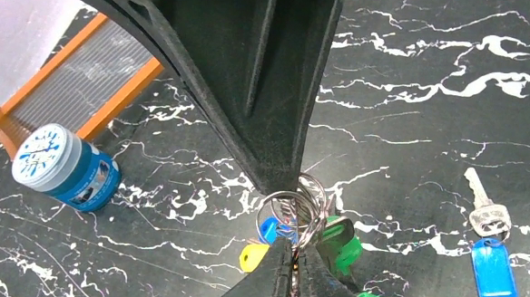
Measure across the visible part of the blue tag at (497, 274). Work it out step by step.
Physical span ~ 2.2 cm
Opposite edges: (476, 279), (512, 272)
Span in the image = sqrt((512 - 476)**2 + (279 - 272)**2) = 37 px
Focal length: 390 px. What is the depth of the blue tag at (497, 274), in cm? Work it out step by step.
Distance from the camera = focal length * physical span / span in the image = 390 * 2.2 / 37 = 23.2 cm
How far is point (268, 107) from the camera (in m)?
0.142
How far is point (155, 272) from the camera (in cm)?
34.4
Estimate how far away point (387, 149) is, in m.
0.317
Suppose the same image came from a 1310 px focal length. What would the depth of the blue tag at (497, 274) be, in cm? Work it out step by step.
Distance from the camera = focal length * physical span / span in the image = 1310 * 2.2 / 37 = 77.9 cm
